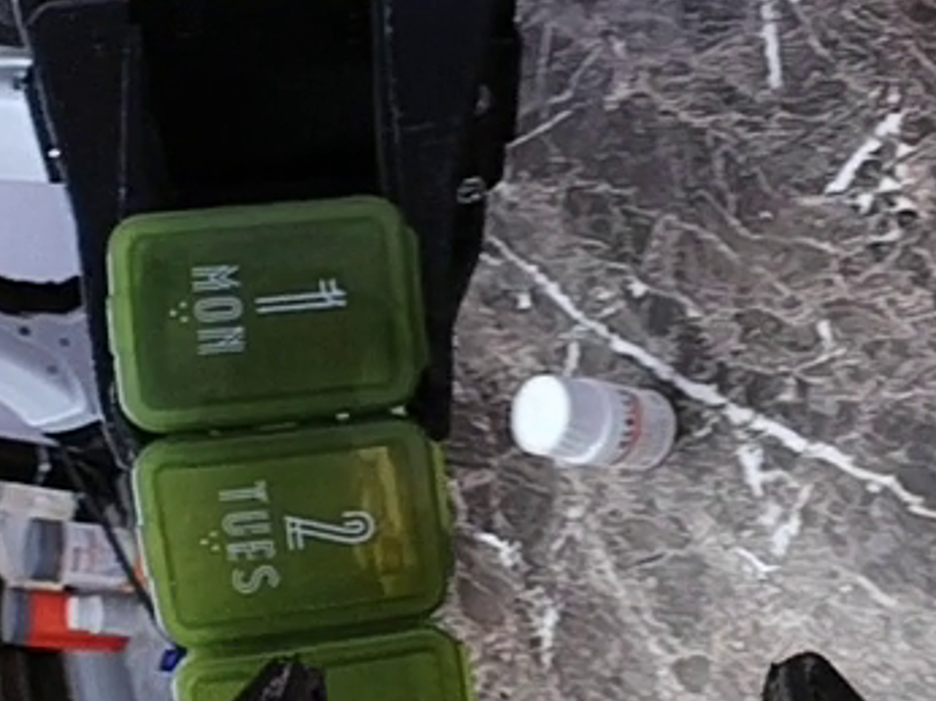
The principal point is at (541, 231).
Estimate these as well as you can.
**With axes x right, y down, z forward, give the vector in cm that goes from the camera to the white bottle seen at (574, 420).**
[1.2, 6.6, 32.0]

